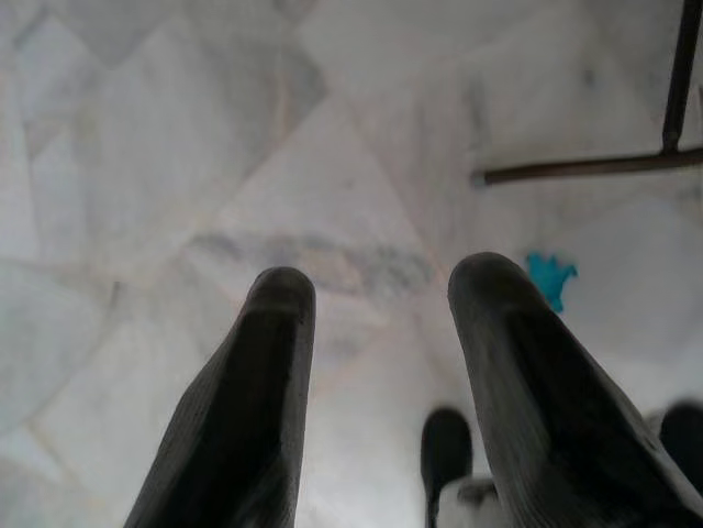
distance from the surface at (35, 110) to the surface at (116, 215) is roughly 0.281 meters
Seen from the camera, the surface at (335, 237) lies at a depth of 0.715 meters.
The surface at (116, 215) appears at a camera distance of 0.813 meters.
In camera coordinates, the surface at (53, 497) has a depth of 0.746 meters.
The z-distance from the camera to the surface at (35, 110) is 0.862 meters.
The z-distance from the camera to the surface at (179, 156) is 0.805 meters.
